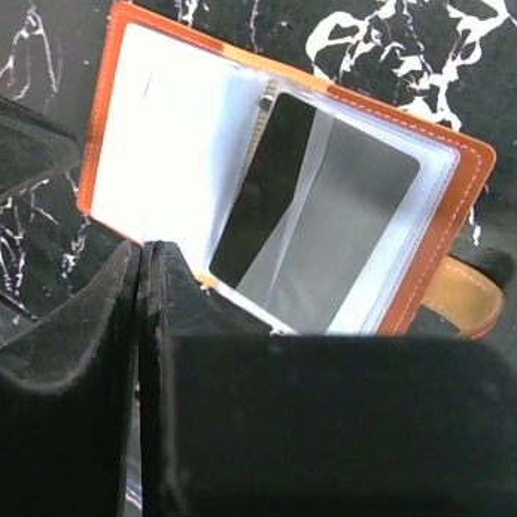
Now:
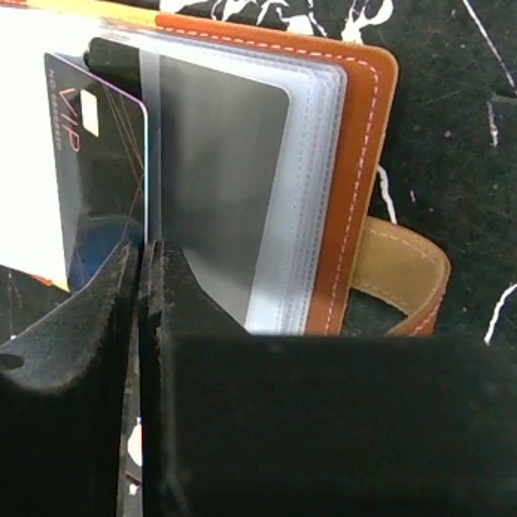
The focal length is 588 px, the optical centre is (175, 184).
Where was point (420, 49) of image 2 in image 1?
[499, 82]
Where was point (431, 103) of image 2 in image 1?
[504, 120]
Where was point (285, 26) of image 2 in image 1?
[400, 63]
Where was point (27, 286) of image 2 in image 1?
hidden
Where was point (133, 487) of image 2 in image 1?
hidden
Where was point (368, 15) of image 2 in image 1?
[463, 57]
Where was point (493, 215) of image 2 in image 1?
out of view
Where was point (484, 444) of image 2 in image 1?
on the gripper
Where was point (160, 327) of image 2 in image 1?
on the gripper
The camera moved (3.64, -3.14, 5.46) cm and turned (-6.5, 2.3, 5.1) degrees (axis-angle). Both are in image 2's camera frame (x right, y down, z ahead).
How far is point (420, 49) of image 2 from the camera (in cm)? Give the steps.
In image 1: (499, 82)
Lens distortion: small
Without the rotation = (499, 82) rotated by (6.5, -2.3, -5.1) degrees = (464, -13)
Disparity in y = -13 - 49 = -62 px
Pixels from centre = -13 - 184 = -197 px
Depth = (focal length * move down - pixels from centre * move ahead) / disparity = (588 * (-3.14) - (-197) * 5.46) / (-62) = (-1846.32 - (-1075.62)) / (-62) = -770.7 / (-62) = 12.4 cm
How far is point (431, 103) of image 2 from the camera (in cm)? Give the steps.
In image 1: (504, 120)
Lens distortion: small
Without the rotation = (504, 120) rotated by (6.5, -2.3, -5.1) degrees = (470, 25)
Disparity in y = 25 - 103 = -78 px
Pixels from centre = 25 - 184 = -159 px
Depth = (focal length * move down - pixels from centre * move ahead) / disparity = (588 * (-3.14) - (-159) * 5.46) / (-78) = (-1846.32 - (-868.14)) / (-78) = -978.18 / (-78) = 12.5 cm
